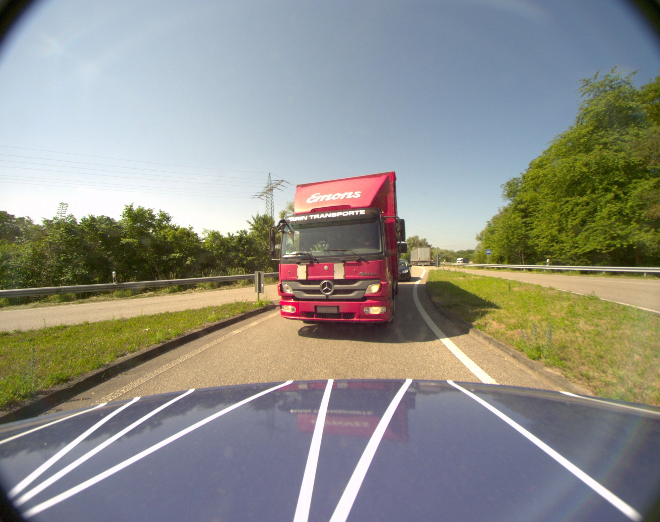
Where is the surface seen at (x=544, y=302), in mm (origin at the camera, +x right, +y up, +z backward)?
(6463, -1183, -7018)

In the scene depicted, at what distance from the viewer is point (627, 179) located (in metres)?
19.7

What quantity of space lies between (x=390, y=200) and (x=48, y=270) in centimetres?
2054

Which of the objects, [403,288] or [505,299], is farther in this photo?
[403,288]

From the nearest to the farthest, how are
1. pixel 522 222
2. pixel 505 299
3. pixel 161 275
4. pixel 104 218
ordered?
pixel 505 299
pixel 104 218
pixel 161 275
pixel 522 222

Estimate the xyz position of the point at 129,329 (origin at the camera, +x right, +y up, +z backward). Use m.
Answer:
(-5.04, -1.64, -5.79)

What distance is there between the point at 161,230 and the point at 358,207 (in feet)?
59.9

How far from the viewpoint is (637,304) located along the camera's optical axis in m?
7.20

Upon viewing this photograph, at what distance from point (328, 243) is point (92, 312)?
32.6 feet

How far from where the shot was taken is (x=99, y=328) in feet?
19.4

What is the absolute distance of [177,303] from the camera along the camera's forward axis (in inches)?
394

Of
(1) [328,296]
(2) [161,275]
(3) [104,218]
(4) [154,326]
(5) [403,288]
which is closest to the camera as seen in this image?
(1) [328,296]

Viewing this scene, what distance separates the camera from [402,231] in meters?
4.36

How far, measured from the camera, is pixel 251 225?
108ft

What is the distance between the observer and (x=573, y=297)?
27.8 ft

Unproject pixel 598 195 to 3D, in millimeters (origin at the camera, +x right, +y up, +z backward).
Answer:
(23146, 5881, -20065)

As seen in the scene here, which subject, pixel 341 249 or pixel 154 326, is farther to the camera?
pixel 154 326

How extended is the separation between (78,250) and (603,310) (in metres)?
25.6

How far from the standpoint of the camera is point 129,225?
15780mm

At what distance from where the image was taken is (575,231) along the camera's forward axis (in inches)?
919

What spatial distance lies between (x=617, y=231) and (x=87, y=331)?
105 ft

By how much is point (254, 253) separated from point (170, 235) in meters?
8.01

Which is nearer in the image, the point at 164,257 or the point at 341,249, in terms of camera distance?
the point at 341,249
